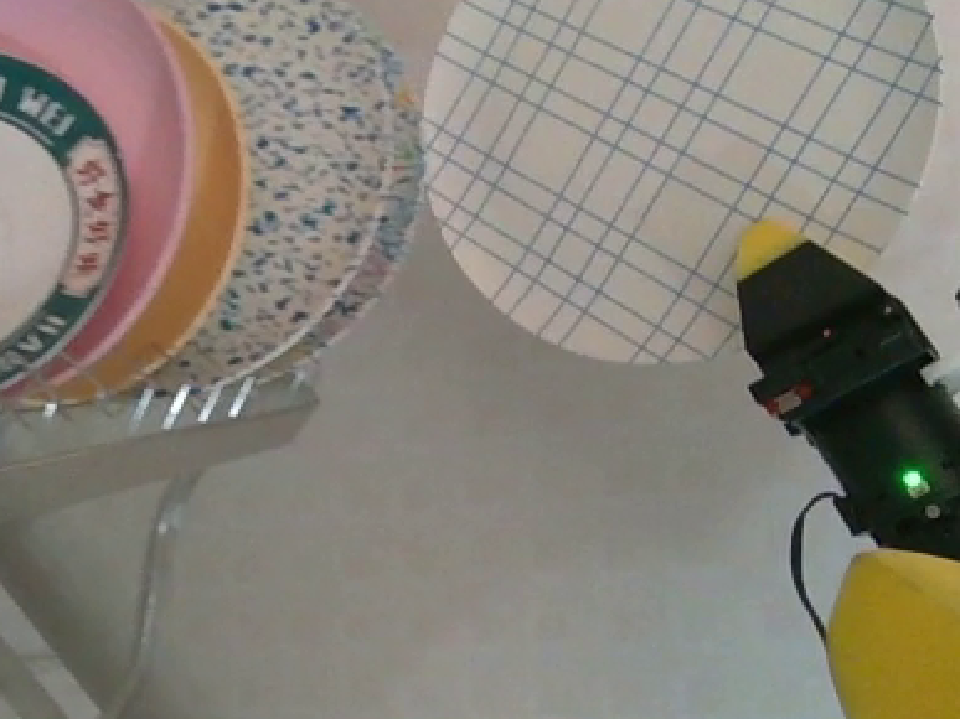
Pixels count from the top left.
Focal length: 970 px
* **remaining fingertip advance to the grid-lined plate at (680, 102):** 400 millimetres
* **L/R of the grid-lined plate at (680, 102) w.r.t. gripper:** right
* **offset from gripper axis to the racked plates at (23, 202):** 143 millimetres left and 97 millimetres down
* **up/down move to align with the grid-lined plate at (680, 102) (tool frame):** 81 millimetres down
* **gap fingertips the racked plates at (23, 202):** 355 millimetres
